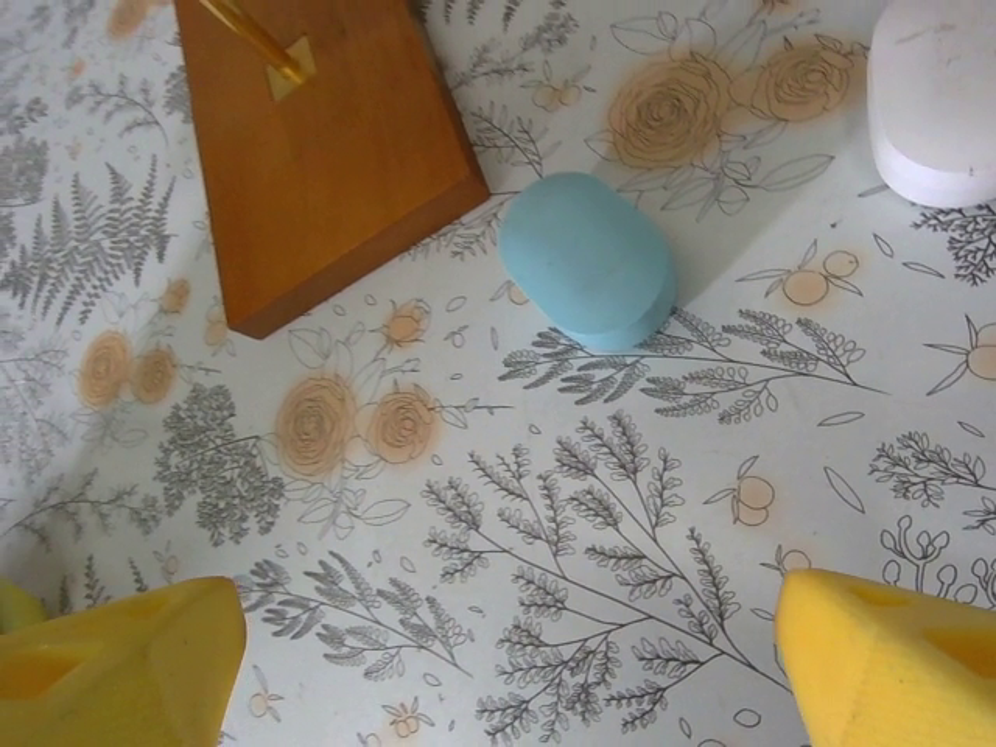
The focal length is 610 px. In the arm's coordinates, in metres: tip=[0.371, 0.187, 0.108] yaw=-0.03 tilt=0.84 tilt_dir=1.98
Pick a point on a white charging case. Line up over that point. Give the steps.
White charging case: at (931, 58)
Going straight down, the gripper lands at: (647, 581)
Error right in the picture ≈ 0.088 m
Error up in the picture ≈ 0.123 m
Picture right, in the arm's axes = (cos(yaw), sin(yaw)) = (cos(-0.03), sin(-0.03)) = (1.000, -0.030)
Picture up, in the arm's axes = (-sin(yaw), cos(yaw)) = (0.030, 1.000)
Move = error right × picture right + error up × picture up = 0.088 × (1.000, -0.030) + 0.123 × (0.030, 1.000) = (0.092, 0.120) m
Goal = tip + move = (0.371, 0.187) + (0.092, 0.120) = (0.463, 0.307) m
Length of the move = √(0.092² + 0.120²) = 0.151 m
Lined up before moving (within 0.02 m)? 0.151 ≥ 0.02, so no
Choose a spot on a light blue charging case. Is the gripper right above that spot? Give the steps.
Light blue charging case: at (582, 252)
Going straight down, the gripper lands at: (647, 581)
Error right in the picture ≈ -0.004 m
Error up in the picture ≈ 0.091 m
Picture right, in the arm's axes = (cos(yaw), sin(yaw)) = (cos(-0.03), sin(-0.03)) = (1.000, -0.030)
Picture up, in the arm's axes = (-sin(yaw), cos(yaw)) = (0.030, 1.000)
Move = error right × picture right + error up × picture up = -0.004 × (1.000, -0.030) + 0.091 × (0.030, 1.000) = (-0.001, 0.091) m
Goal = tip + move = (0.371, 0.187) + (-0.001, 0.091) = (0.370, 0.278) m
Length of the move = √((-0.001)² + 0.091²) = 0.091 m
Lined up (within 0.02 m)? 0.091 ≥ 0.02, so no
